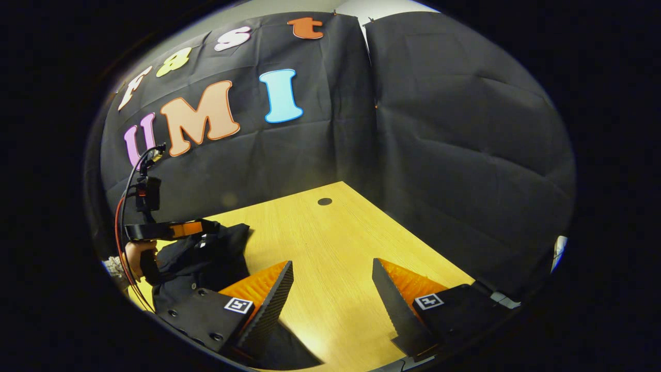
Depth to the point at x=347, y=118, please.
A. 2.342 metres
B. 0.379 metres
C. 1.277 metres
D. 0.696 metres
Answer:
D
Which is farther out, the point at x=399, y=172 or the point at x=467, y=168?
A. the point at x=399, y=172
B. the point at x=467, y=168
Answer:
A
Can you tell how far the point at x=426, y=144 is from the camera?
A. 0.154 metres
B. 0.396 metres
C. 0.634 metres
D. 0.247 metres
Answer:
C
